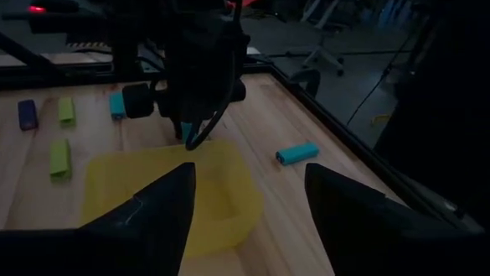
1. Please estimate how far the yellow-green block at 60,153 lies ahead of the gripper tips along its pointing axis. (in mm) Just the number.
262
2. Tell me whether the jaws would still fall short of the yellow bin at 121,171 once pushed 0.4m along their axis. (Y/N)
N.
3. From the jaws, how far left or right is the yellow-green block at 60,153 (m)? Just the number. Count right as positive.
-0.254
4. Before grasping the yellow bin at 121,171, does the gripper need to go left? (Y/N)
Y.
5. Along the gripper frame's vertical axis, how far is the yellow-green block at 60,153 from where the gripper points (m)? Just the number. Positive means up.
-0.120
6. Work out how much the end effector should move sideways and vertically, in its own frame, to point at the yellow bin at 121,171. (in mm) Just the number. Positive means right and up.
-143, -119
